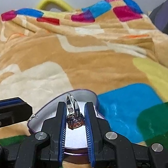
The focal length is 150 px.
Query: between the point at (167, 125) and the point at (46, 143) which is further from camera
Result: the point at (167, 125)
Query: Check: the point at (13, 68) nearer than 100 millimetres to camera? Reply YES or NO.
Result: NO
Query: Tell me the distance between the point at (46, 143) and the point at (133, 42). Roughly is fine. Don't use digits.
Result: four hundred millimetres
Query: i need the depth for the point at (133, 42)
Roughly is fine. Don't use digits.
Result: four hundred seven millimetres
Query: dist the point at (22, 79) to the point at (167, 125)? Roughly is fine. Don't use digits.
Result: two hundred ninety millimetres
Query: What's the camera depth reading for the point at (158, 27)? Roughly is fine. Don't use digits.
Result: one thousand one hundred five millimetres
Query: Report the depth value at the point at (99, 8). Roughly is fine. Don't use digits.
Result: six hundred thirty-nine millimetres
